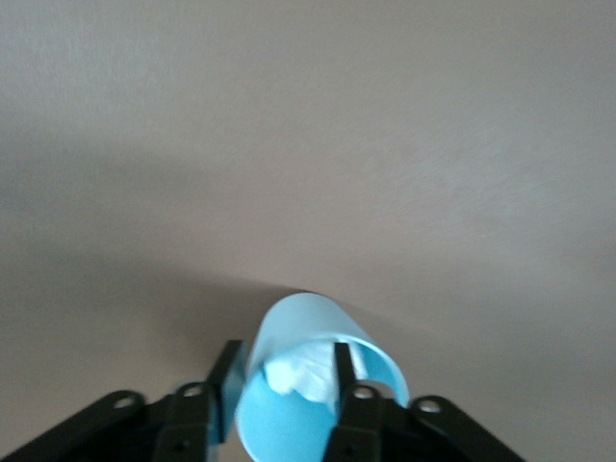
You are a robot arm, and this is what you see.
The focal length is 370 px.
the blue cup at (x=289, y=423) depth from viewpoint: 18.4 centimetres.
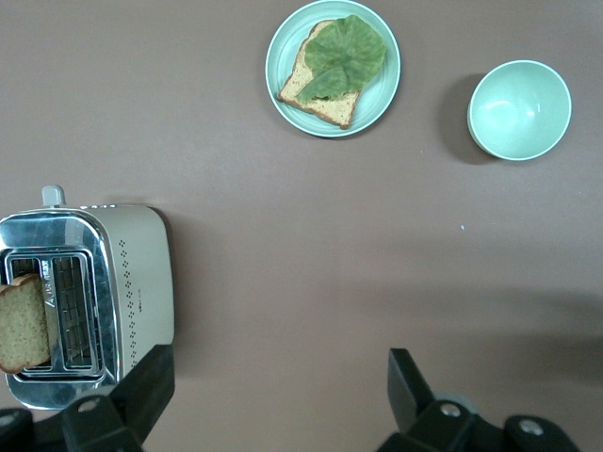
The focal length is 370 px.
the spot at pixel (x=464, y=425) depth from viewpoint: 9.9 centimetres.
